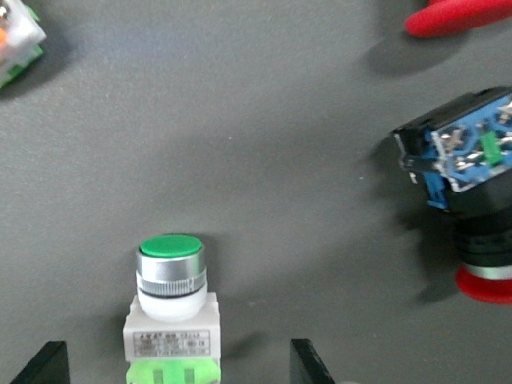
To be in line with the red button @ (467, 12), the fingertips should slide 4 inches to the right.
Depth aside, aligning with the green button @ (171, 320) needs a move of 0 inches to the left and 1 inch up.
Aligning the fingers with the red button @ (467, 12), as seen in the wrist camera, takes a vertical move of 5 inches up.
